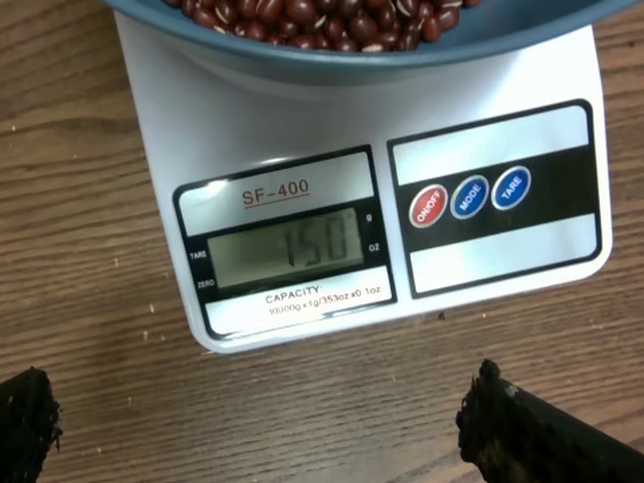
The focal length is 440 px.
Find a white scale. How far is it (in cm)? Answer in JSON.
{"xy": [384, 201], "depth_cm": 14.9}
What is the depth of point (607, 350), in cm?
17.0
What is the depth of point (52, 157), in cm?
16.8
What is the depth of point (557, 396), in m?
0.171
